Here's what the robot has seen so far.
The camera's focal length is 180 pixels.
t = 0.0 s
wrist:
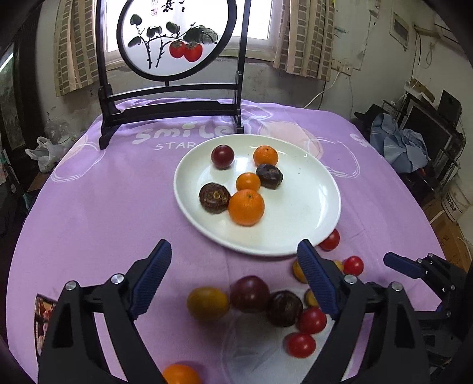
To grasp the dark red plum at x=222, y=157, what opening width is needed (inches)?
approximately 1.5 inches

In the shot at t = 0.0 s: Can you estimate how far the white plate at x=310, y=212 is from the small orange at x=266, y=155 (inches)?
approximately 4.8 inches

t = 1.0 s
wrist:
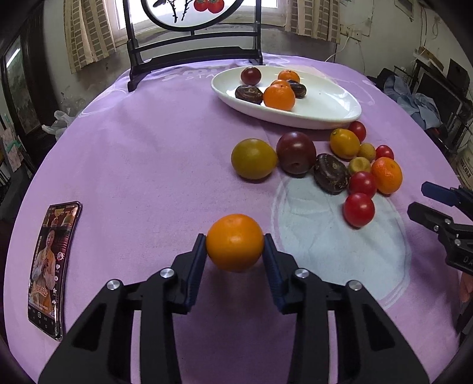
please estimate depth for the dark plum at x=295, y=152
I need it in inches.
approximately 6.1 inches

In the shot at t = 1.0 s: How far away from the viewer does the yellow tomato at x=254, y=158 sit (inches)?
approximately 6.0 inches

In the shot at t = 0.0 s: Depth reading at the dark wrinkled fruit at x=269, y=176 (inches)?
approximately 10.9 inches

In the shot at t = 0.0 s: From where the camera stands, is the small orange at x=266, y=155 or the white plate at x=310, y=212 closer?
the white plate

